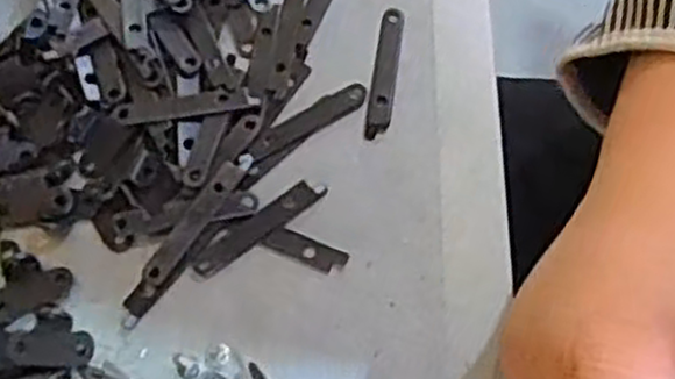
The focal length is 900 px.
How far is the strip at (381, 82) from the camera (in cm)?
34.6
